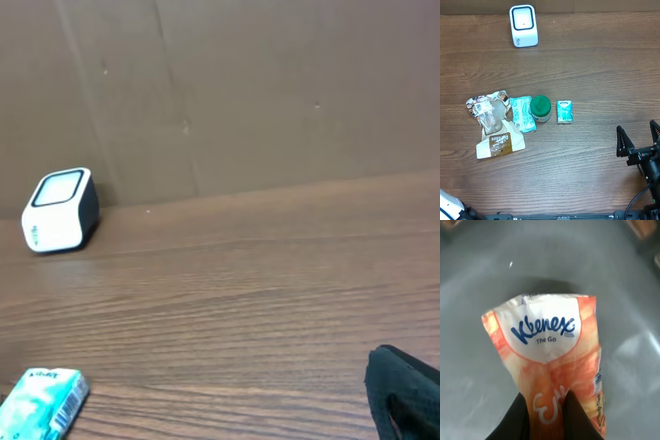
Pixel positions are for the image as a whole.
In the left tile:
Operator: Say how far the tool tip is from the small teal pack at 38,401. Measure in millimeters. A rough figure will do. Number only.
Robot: 256
